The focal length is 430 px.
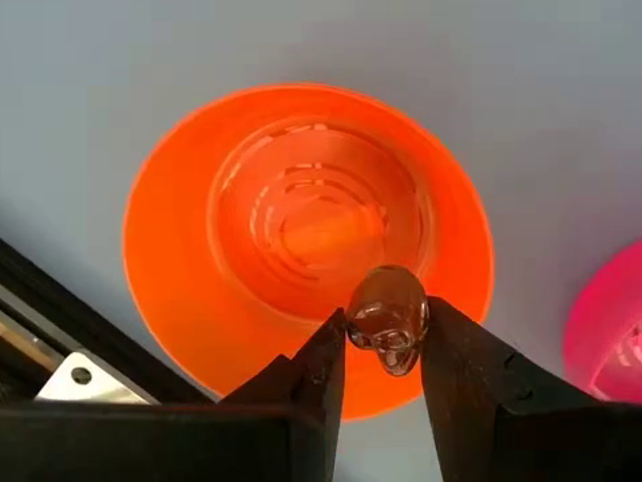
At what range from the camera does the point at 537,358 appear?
8.04 inches

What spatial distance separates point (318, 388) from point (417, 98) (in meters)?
0.132

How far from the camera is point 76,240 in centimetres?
21.1

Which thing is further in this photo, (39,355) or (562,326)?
(39,355)

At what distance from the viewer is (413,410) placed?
22.8 centimetres

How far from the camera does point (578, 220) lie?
17.7 centimetres

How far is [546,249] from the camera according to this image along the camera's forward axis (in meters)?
0.184

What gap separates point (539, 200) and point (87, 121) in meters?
0.194

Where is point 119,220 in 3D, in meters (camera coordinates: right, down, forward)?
(-0.095, -0.010, 0.204)

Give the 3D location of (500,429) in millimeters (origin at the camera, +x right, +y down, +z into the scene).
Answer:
(26, 27, 61)

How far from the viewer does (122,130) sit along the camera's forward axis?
0.612 feet

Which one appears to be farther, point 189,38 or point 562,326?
point 562,326

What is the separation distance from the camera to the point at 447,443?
0.268 feet

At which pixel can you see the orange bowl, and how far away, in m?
(310, 229), 0.187 m

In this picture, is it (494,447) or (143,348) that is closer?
(494,447)

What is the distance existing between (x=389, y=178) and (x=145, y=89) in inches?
4.21

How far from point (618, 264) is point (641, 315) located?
2.8cm

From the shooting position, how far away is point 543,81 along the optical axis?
6.28 inches
